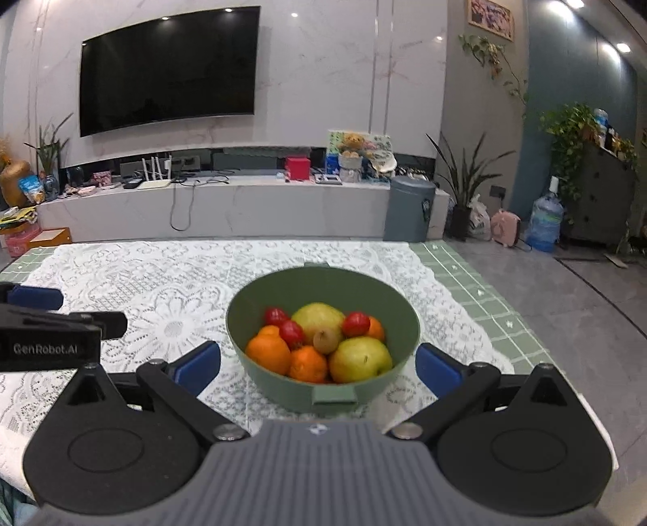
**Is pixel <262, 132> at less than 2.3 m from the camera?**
yep

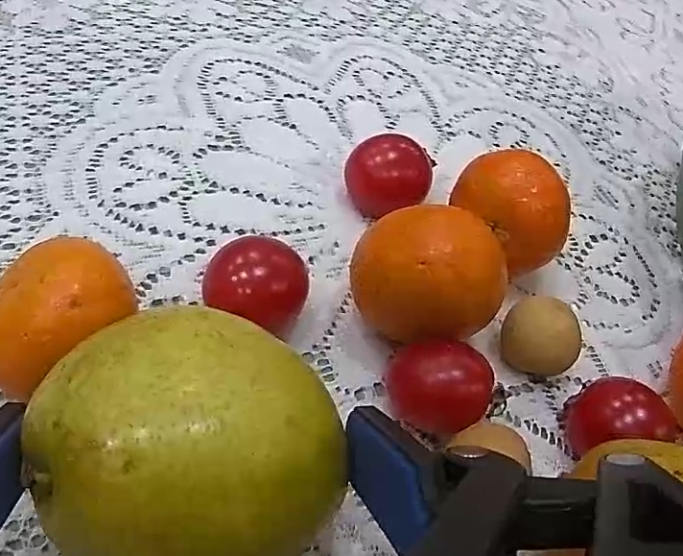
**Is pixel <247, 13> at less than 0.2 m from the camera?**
nope

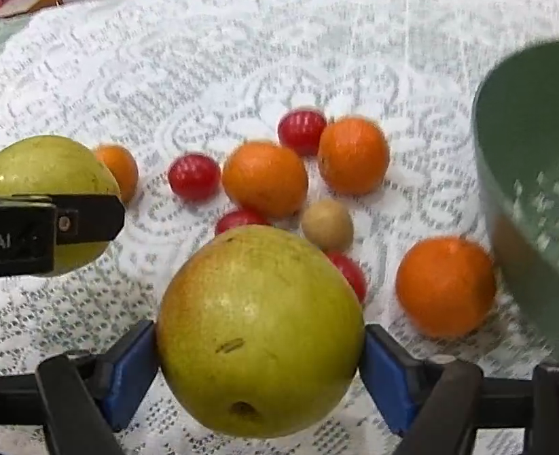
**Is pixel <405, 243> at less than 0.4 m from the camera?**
yep

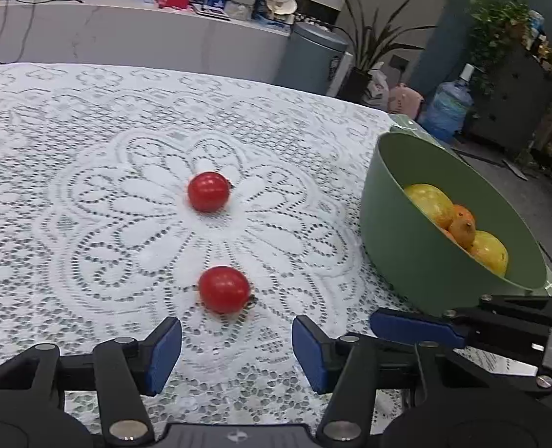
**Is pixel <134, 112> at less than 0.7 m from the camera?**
yep

